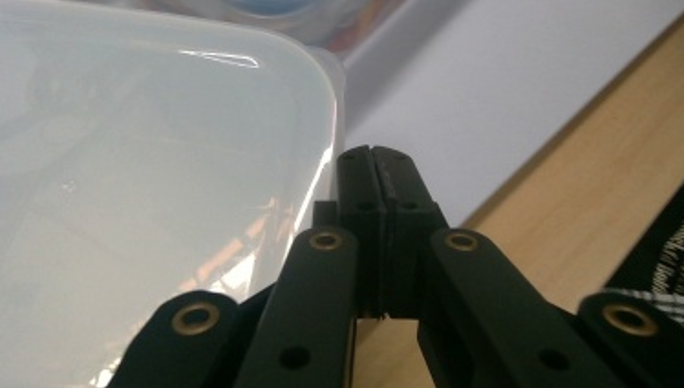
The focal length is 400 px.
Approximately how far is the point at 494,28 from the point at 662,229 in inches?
5.21

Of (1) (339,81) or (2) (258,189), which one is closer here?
(2) (258,189)

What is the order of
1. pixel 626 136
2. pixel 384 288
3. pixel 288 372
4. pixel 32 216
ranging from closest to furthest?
pixel 288 372, pixel 384 288, pixel 32 216, pixel 626 136

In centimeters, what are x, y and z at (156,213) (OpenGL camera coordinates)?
(-7.4, -0.8, -15.8)

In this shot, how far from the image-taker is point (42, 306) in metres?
0.134

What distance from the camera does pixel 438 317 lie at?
2.91 inches

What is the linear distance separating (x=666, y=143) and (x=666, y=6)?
87 mm

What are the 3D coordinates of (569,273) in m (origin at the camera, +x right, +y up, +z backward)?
(0.104, -0.036, -0.181)

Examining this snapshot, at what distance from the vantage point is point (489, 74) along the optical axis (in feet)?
0.651

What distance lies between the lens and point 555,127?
7.46 inches

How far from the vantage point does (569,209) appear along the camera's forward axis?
19.1 cm

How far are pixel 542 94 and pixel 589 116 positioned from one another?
0.119ft

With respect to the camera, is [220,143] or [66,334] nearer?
[66,334]

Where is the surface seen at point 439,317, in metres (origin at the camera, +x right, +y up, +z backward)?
(0.018, -0.023, -0.073)

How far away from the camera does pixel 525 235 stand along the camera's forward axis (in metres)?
0.185

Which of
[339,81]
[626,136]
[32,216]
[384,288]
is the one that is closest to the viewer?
[384,288]

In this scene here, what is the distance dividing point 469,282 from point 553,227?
0.146 metres

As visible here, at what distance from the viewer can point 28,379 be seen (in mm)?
119

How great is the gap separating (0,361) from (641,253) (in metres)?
0.257

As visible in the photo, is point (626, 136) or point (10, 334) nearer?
point (10, 334)

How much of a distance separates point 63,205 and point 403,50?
0.167 meters

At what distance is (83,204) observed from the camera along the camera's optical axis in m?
0.158

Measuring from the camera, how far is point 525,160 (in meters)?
0.181
